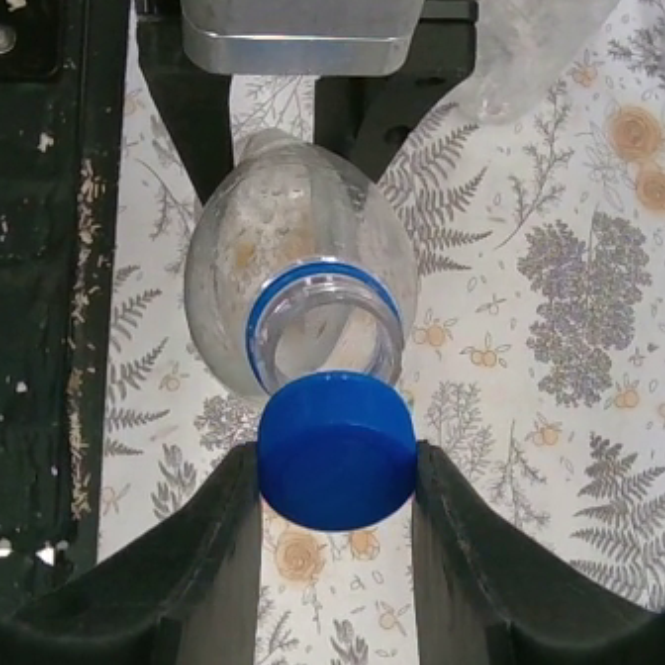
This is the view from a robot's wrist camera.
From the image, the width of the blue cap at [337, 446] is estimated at 2.8 cm.
